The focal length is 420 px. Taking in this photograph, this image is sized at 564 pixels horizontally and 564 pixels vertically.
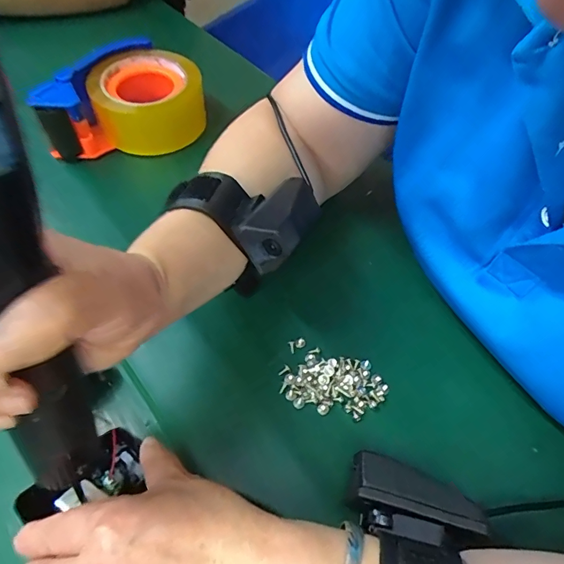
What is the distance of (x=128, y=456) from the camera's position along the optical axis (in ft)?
0.92

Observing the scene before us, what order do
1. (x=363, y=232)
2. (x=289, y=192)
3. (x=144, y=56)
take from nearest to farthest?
(x=289, y=192), (x=363, y=232), (x=144, y=56)

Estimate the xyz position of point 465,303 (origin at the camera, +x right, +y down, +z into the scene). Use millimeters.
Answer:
(130, 15, 299)

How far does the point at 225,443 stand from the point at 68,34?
56.9 centimetres

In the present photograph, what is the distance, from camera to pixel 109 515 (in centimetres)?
18.5

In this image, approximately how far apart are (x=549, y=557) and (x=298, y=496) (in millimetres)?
130

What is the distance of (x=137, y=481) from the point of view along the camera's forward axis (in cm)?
26.4

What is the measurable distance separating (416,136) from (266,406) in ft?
0.66

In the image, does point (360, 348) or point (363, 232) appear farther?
point (363, 232)

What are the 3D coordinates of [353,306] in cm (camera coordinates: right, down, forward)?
(5.7, 2.0, 33.6)

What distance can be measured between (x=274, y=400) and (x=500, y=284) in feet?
0.54

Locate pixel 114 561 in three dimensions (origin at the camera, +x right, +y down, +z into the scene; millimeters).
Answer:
(-70, 116, 176)

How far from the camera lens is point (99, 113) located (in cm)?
38.2

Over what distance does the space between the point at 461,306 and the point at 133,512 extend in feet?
0.80

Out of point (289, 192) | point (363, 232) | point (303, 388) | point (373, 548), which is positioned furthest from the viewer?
point (363, 232)

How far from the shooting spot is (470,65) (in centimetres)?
21.9

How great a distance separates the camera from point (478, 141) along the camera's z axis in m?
0.24

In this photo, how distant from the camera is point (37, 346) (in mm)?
138

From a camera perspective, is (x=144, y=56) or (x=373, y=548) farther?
(x=144, y=56)

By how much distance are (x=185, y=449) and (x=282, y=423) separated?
66 mm

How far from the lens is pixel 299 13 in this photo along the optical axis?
1067 mm

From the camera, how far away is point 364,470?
0.750 feet
